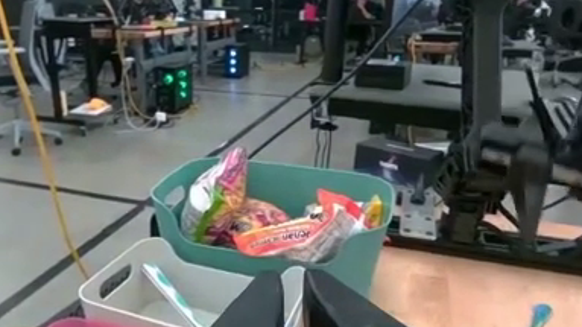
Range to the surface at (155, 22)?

approx. 4.90 m

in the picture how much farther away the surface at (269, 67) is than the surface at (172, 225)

approx. 6.33 m

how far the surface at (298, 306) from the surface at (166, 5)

approx. 5.22 m

